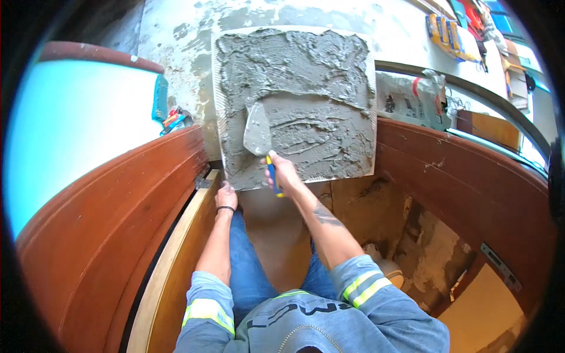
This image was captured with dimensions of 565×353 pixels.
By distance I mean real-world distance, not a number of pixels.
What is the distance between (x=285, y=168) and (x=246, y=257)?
1.102ft

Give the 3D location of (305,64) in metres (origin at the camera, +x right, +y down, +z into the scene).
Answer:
(0.062, -0.396, 0.516)

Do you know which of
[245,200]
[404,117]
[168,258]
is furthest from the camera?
[245,200]

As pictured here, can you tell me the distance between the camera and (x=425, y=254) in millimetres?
1072

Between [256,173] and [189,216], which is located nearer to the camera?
[189,216]

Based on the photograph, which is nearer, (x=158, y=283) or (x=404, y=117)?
(x=158, y=283)

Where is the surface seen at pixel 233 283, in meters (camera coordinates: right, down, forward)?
(-0.163, 0.314, 0.480)

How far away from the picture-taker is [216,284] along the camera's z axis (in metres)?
0.32

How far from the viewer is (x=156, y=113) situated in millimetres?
616

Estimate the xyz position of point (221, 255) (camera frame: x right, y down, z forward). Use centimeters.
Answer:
(-15.9, 18.0, 39.9)

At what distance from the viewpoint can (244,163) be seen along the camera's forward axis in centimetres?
61.6

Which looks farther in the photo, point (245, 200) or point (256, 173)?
point (245, 200)

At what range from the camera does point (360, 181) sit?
1067 millimetres

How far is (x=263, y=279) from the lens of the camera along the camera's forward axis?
0.55m

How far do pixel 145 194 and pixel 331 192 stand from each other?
3.339 ft

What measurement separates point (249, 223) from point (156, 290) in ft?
3.63

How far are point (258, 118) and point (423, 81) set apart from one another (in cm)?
59.3

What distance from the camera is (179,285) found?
35.7cm

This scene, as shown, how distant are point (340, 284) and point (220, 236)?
1.034 ft

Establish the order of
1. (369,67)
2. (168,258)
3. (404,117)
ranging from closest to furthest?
(168,258), (369,67), (404,117)

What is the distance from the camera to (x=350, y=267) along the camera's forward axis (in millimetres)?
306

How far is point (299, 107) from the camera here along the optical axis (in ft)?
1.87

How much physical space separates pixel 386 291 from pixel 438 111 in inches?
22.17
